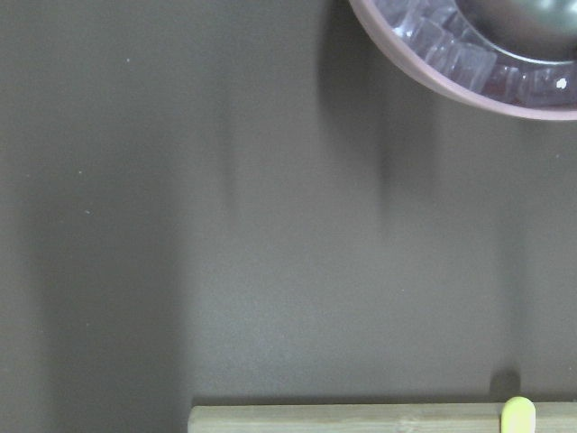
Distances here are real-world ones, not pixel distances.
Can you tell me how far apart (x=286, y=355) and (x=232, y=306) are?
1.92 inches

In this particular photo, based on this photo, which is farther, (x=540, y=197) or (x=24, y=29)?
(x=540, y=197)

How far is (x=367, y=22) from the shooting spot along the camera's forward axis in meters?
0.180

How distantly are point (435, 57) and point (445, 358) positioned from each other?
193 millimetres

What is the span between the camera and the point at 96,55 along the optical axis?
248 mm

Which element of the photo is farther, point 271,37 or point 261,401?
point 261,401

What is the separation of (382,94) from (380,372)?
0.590 feet

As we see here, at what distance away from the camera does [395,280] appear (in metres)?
0.270

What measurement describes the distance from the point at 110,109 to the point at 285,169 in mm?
111

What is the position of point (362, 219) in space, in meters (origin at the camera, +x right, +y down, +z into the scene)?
(0.046, 0.003, 0.264)

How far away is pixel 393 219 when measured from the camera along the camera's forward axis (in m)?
0.265

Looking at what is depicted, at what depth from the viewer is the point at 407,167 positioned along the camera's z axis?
0.856ft

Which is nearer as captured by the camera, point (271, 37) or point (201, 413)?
point (271, 37)

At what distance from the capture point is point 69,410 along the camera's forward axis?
27.5 centimetres

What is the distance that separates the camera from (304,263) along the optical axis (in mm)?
267

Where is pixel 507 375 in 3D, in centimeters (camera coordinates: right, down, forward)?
(14.6, 10.8, 28.0)

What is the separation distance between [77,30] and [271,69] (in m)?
0.117

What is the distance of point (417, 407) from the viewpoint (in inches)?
10.92

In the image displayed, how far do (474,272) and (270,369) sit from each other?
0.148 metres

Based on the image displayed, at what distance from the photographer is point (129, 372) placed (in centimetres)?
27.3

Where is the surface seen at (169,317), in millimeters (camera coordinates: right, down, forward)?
(-78, 66, 269)
